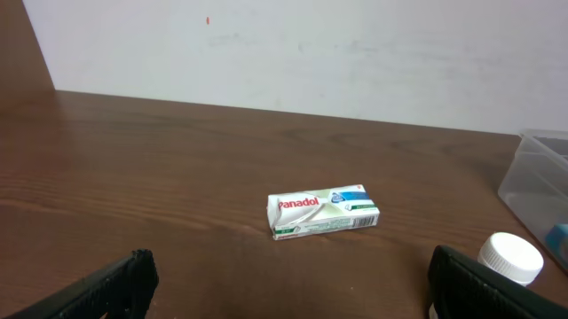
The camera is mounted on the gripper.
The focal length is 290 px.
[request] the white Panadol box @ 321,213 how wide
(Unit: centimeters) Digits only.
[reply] 5
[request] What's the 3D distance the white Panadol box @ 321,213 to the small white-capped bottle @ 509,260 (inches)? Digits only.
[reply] 7
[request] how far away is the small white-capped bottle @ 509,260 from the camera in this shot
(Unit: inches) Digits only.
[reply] 7
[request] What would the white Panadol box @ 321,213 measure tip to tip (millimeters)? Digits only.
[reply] 125
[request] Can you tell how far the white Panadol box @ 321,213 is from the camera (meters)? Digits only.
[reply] 0.32
